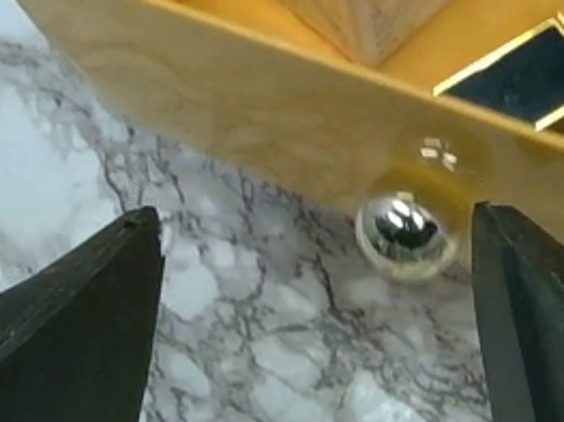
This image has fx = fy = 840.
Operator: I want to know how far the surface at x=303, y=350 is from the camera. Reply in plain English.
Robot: The depth of the surface at x=303, y=350 is 30.8 cm.
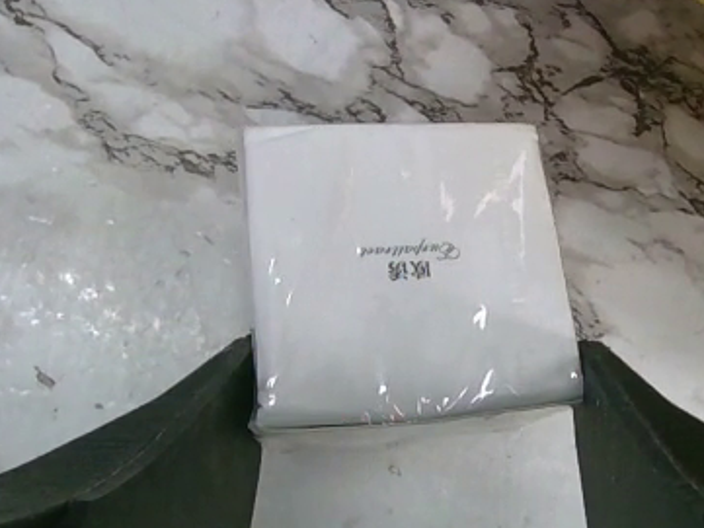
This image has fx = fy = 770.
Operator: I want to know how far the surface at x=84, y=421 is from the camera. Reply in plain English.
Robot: The depth of the surface at x=84, y=421 is 19.6 cm.
